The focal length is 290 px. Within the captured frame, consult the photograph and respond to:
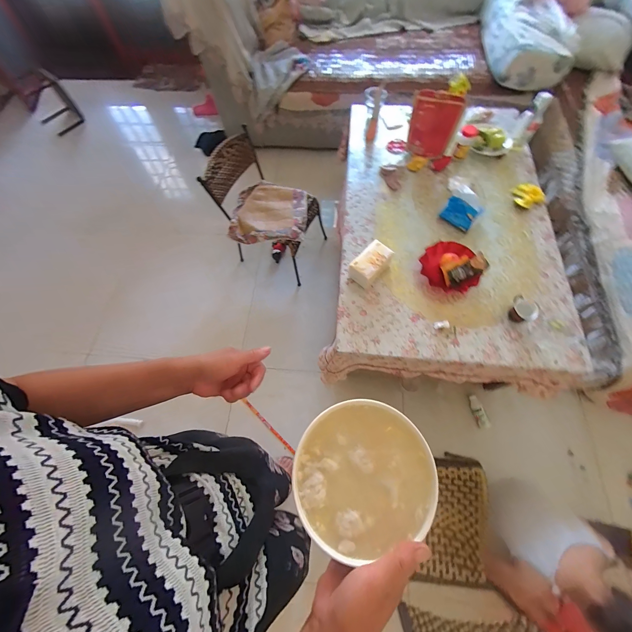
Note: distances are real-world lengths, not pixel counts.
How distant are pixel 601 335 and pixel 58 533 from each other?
168.1cm

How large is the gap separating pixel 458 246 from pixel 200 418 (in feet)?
4.095

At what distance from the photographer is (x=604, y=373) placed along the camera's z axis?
114.3cm

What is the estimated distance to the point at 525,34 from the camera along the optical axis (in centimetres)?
147.6

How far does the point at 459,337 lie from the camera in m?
0.966

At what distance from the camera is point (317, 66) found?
1.725 meters

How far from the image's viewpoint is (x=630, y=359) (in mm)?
1074

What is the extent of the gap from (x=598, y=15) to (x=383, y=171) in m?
1.764

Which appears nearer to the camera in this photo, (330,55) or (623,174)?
(623,174)

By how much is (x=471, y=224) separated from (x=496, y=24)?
1478 mm

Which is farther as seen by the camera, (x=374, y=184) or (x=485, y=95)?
(x=485, y=95)

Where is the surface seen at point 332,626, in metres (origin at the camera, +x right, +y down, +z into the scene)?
(0.015, 0.276, 0.257)

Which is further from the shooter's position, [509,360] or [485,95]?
[485,95]

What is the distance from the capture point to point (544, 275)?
1025 mm

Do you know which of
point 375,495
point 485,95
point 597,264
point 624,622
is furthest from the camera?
point 485,95

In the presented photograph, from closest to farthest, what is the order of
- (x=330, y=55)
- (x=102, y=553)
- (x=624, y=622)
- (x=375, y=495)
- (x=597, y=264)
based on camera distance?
(x=102, y=553)
(x=375, y=495)
(x=624, y=622)
(x=597, y=264)
(x=330, y=55)

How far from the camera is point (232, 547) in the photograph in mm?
340

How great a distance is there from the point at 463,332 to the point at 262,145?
174.6 cm

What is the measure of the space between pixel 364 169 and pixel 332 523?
141.8 cm

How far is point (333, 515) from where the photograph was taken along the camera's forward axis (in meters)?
0.304

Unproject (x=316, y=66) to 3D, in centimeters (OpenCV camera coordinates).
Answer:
(0.1, -149.1, 173.5)

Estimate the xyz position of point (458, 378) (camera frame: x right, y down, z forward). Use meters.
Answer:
(0.539, 0.234, 1.093)

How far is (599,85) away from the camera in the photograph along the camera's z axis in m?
1.564
